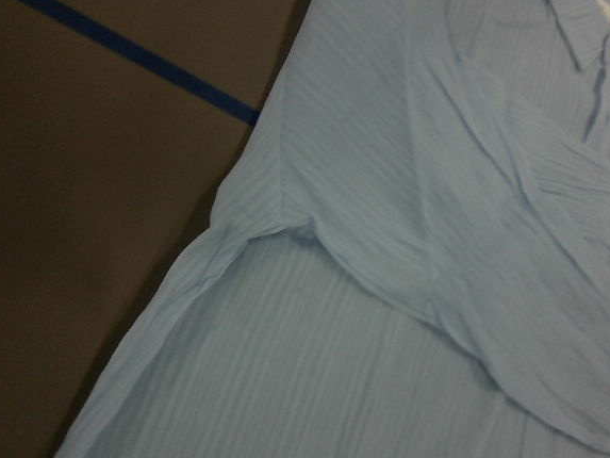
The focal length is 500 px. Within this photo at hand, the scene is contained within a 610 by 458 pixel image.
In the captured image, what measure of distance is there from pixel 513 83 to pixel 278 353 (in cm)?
25.4

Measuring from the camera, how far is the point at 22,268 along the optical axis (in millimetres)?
227

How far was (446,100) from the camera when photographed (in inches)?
12.84

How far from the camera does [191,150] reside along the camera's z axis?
26.1 centimetres

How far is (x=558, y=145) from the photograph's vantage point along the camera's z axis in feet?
1.189

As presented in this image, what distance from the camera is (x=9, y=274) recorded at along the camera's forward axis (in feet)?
0.738

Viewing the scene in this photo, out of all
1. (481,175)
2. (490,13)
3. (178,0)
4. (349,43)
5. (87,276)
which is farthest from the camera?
(490,13)

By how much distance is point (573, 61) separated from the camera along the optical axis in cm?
38.1

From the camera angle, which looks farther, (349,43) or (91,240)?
(349,43)

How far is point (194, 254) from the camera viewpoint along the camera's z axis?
0.253m

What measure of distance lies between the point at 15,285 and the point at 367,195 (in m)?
0.187

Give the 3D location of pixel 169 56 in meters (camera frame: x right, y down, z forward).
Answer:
(-0.072, -0.091, 0.263)

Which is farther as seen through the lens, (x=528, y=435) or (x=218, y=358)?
(x=528, y=435)

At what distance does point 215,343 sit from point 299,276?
0.187 ft

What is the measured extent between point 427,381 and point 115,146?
22.0 cm

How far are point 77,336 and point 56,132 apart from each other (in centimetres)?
9.7

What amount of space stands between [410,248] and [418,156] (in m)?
0.060

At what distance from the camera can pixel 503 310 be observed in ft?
1.058

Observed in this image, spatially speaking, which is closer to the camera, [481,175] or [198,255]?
[198,255]

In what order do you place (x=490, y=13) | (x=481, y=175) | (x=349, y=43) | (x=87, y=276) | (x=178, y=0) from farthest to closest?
(x=490, y=13) > (x=481, y=175) > (x=349, y=43) > (x=178, y=0) > (x=87, y=276)

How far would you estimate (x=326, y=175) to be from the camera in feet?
0.937

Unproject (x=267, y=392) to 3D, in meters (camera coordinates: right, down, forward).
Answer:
(-0.019, 0.085, 0.260)

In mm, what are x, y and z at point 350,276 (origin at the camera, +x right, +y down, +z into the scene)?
(26, 27, 286)
